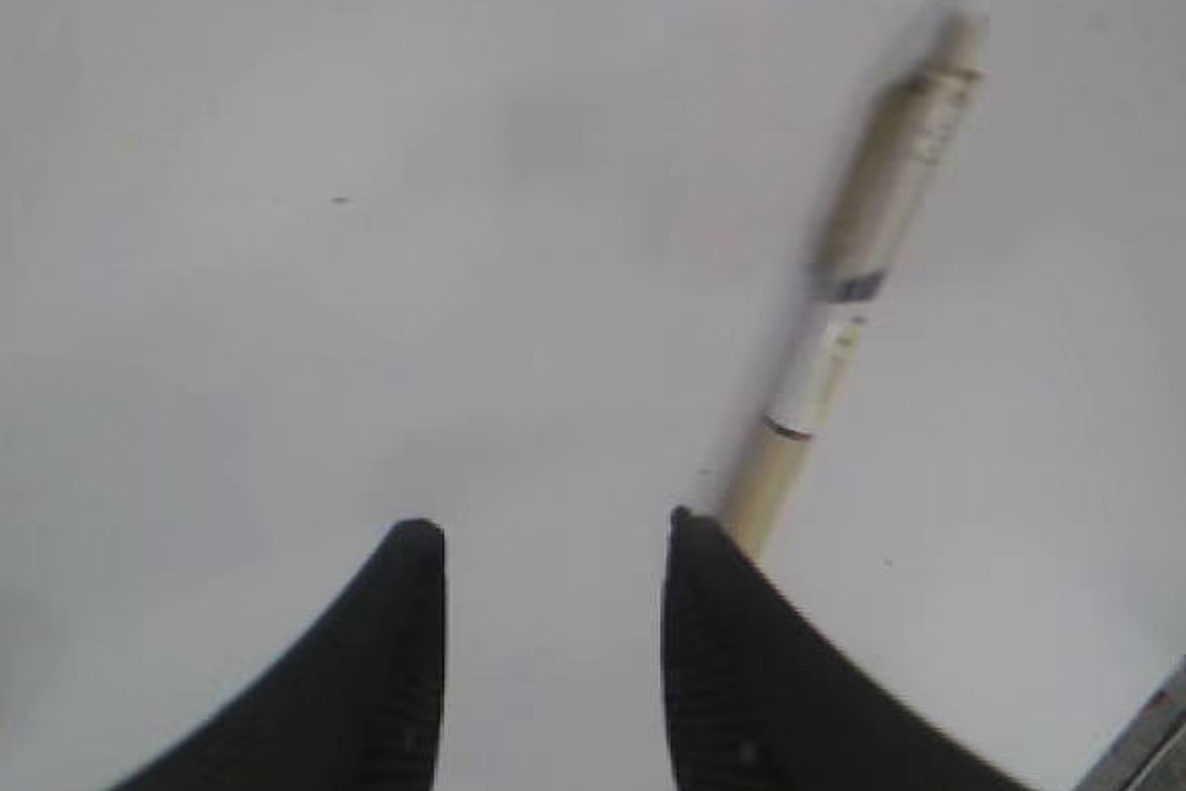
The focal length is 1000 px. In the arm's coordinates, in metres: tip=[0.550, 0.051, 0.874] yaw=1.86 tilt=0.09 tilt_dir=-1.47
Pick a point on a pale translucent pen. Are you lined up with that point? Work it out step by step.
Pale translucent pen: pixel (915, 121)
Going straight down, the gripper lands at: (591, 299)
Gap right in the picture ≈ 0.063 m
Gap up in the picture ≈ 0.041 m
Picture right, in the arm's axes = (cos(yaw), sin(yaw)) = (cos(1.86), sin(1.86)) = (-0.285, 0.958)
Picture up, in the arm's axes = (-sin(yaw), cos(yaw)) = (-0.958, -0.285)
Move = gap right × picture right + gap up × picture up = 0.063 × (-0.285, 0.958) + 0.041 × (-0.958, -0.285) = (-0.057, 0.049) m
Goal = tip + move = (0.550, 0.051) + (-0.057, 0.049) = (0.493, 0.100) m
Distance to move = √((-0.057)² + 0.049²) = 0.075 m
Lined up (within 0.02 m)? 0.075 ≥ 0.02, so no
